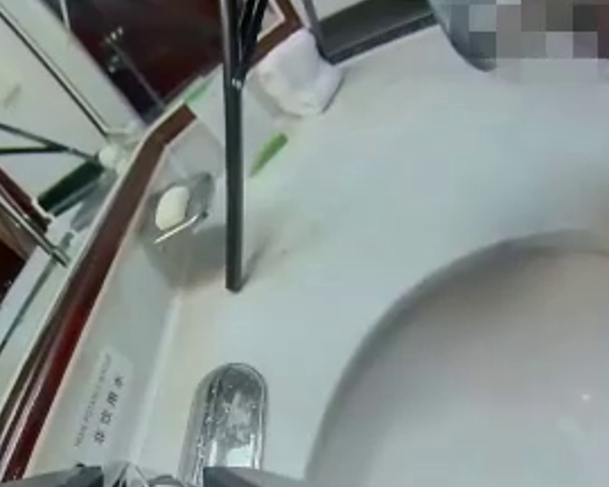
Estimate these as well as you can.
The camera sees the surface at [140, 312] at a depth of 29.7 centimetres.
The surface at [416, 206] lies at a distance from the surface at [140, 312] of about 28.5 centimetres.
Relative to the camera, the surface at [73, 391] sits at a depth of 19.2 centimetres.
Seen from the camera, of the surface at [337, 28] and the surface at [362, 395] the further one is the surface at [337, 28].
The distance from the camera to the surface at [66, 149] is 59.4 centimetres.
A string stretched from the surface at [362, 395] to the surface at [73, 391] would measure 21.3 centimetres.
Seen from the camera, the surface at [447, 260] lies at a depth of 29.4 centimetres.
